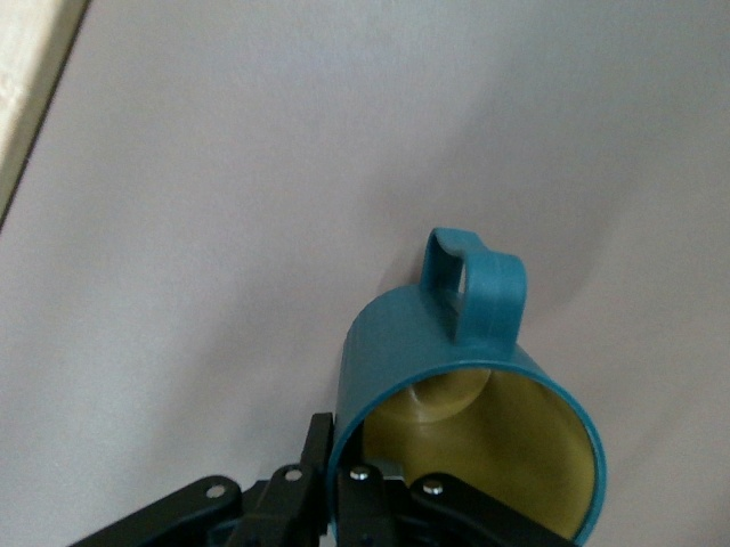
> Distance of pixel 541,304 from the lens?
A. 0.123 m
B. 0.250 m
B
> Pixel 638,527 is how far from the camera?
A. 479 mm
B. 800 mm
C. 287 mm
C
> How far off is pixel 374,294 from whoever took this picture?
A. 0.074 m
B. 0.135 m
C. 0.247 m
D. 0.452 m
C
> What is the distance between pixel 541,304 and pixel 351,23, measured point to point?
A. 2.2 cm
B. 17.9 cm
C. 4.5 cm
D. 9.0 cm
B
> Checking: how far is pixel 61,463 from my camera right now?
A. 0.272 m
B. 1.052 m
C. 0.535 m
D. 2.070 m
A
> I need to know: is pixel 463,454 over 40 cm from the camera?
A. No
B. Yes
A
